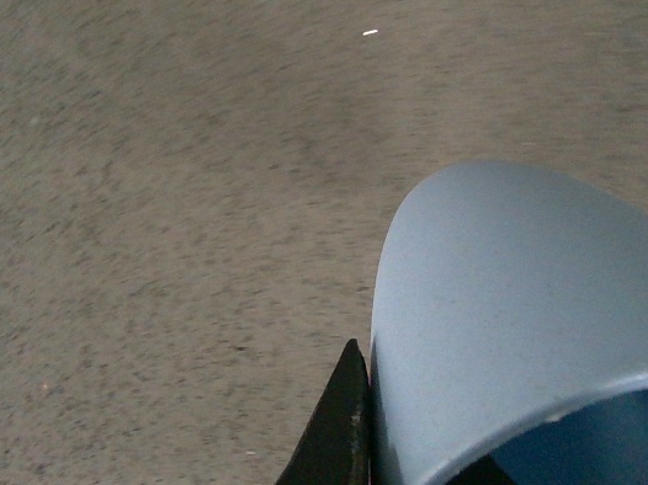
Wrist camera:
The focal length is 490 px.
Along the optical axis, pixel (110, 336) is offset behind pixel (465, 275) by 16.6 centimetres.
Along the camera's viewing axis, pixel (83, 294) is 25.1 centimetres out.
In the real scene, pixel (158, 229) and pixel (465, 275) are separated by 20.1 centimetres, point to point.
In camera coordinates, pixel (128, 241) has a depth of 25.2 centimetres.
